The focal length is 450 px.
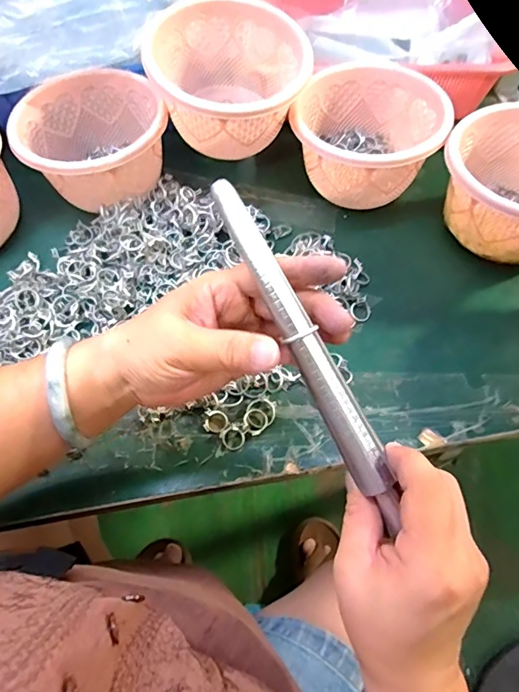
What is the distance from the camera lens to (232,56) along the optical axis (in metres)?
0.480

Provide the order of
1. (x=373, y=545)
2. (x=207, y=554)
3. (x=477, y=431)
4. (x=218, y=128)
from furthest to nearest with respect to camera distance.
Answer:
(x=207, y=554), (x=218, y=128), (x=477, y=431), (x=373, y=545)

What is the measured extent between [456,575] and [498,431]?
0.183 metres

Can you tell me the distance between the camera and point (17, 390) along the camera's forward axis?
0.825 ft

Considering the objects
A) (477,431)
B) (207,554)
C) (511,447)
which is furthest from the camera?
(511,447)

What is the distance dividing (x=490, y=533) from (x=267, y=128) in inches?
39.47

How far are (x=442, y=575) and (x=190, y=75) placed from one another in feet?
1.655

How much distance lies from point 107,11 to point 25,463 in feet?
1.485

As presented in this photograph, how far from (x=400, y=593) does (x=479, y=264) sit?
33.4 centimetres

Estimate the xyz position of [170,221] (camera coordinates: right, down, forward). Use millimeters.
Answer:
(-92, -128, 464)

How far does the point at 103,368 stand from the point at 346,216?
1.060 feet

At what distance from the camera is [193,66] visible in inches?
18.68

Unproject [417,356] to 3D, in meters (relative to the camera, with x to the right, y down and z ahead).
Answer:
(0.135, 0.009, 0.388)

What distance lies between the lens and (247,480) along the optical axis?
34.1 cm

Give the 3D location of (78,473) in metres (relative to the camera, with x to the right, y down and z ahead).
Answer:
(-0.139, 0.097, 0.346)

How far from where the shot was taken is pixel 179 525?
3.357ft

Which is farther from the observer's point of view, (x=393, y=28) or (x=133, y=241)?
(x=393, y=28)

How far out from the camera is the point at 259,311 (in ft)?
0.882

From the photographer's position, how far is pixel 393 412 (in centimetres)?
36.5

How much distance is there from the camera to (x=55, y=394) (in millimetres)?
249

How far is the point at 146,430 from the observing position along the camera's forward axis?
362 millimetres

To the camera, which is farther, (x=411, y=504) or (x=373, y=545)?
(x=373, y=545)
